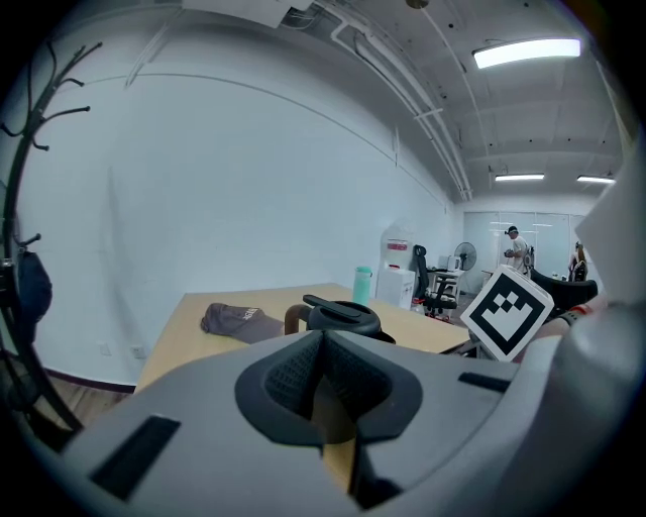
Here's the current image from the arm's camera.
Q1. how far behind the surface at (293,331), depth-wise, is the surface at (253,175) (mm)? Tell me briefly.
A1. By about 574 mm.

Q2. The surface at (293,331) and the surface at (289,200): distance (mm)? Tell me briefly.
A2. About 905 mm, straight-line.

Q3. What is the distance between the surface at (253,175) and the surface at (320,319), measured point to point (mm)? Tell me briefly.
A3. About 979 mm.

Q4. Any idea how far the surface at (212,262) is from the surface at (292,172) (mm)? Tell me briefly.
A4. 774 mm

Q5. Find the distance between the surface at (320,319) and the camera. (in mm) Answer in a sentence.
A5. Its depth is about 176 mm.

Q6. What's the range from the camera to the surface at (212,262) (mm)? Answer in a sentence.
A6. The surface at (212,262) sits about 761 mm away.

